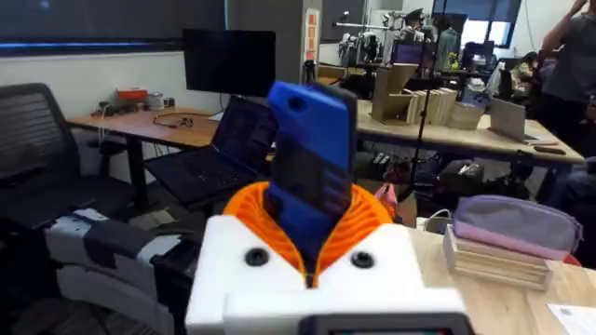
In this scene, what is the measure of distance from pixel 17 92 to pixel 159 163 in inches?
40.62

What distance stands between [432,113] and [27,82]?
2.19 m

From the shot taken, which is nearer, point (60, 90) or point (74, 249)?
point (74, 249)

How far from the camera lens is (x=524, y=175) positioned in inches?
92.51

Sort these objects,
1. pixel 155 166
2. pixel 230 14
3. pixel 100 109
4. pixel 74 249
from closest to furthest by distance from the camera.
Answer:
pixel 74 249, pixel 155 166, pixel 100 109, pixel 230 14

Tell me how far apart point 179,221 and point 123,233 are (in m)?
2.01

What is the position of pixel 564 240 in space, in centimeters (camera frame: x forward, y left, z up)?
(68.0, -52.5, -15.7)

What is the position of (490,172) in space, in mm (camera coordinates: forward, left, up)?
(2471, -1366, -74)

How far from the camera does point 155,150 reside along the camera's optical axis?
2.37 m

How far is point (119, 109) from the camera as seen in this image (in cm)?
192.3

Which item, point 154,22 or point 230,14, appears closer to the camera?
point 154,22

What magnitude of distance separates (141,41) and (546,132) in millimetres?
2608

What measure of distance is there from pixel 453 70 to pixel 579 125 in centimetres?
116.4

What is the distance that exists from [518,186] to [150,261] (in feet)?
8.14

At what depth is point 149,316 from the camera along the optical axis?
416 millimetres

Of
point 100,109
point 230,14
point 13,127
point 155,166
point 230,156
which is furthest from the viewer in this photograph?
point 230,14

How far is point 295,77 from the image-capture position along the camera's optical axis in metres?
2.86

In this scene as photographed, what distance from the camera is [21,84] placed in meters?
1.55

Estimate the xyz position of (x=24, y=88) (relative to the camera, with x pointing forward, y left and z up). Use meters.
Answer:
(1.552, 1.267, 0.337)

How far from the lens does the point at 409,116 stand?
2.15 meters

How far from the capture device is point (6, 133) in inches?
58.21

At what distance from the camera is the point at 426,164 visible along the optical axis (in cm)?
288.2

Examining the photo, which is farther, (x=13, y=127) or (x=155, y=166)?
(x=13, y=127)
